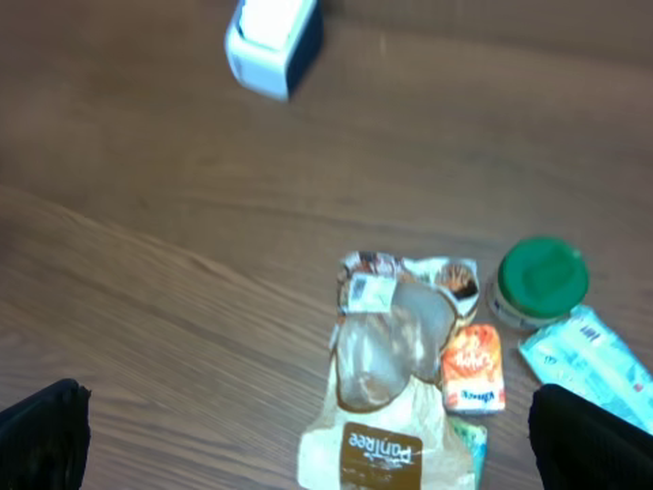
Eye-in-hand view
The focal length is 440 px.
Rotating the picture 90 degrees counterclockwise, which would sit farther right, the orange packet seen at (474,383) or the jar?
the orange packet

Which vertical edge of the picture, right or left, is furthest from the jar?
left

